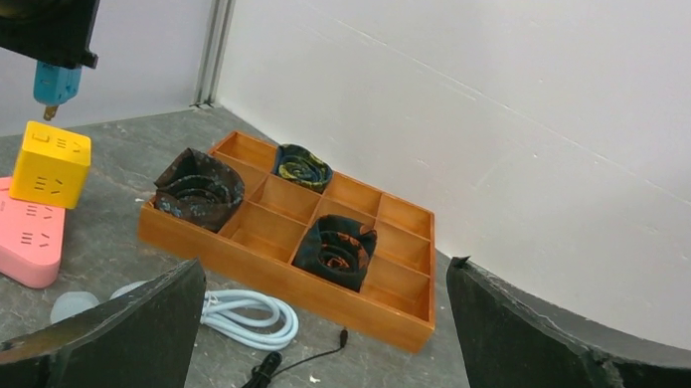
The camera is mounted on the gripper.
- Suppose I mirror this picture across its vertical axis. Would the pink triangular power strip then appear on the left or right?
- right
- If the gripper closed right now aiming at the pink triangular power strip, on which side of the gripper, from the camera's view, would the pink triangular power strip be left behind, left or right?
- left
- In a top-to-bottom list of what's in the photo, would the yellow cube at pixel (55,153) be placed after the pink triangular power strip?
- no
